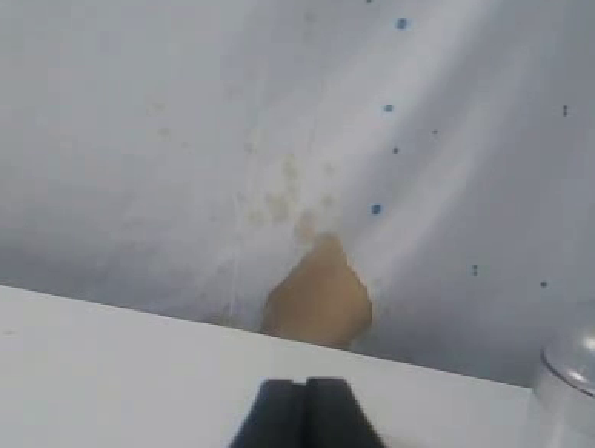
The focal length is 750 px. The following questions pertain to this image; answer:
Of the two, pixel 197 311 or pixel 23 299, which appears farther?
pixel 197 311

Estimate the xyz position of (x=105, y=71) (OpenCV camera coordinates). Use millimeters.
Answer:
(-200, -158, 785)

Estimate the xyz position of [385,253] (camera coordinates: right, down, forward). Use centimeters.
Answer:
(9.5, 3.2, 81.8)

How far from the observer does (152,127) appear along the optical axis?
797mm

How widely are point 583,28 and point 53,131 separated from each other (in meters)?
0.552

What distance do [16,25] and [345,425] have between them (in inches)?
30.53

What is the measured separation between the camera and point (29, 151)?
31.98 inches

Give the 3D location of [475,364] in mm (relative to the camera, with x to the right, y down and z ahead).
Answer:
(198, 155, 844)

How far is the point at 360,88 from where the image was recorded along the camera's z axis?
2.545ft

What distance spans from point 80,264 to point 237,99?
0.256 metres

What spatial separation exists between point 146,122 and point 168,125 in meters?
0.023

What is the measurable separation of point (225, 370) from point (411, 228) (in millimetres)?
261

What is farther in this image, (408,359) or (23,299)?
(408,359)

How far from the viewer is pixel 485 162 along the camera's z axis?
0.789 meters

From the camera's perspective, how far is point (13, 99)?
79.9 cm

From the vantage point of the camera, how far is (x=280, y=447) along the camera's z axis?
0.092 meters

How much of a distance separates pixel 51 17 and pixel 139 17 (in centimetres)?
9.0

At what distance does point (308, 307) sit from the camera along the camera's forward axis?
836 millimetres

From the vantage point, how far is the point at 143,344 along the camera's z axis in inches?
27.47

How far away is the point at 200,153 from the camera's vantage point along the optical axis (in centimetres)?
80.1
